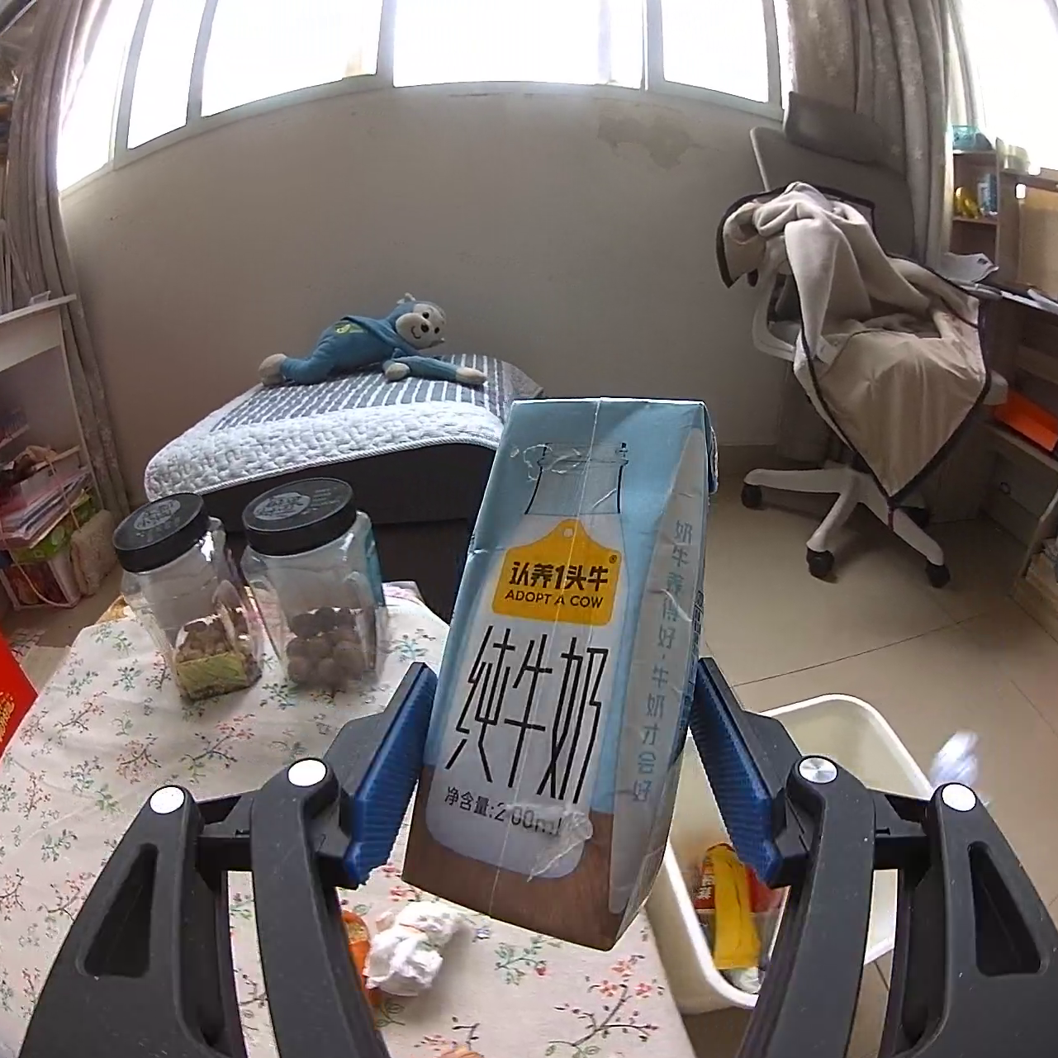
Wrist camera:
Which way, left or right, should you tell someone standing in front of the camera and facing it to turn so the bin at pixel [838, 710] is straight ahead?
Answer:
Left.
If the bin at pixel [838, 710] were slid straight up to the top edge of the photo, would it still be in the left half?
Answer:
No.
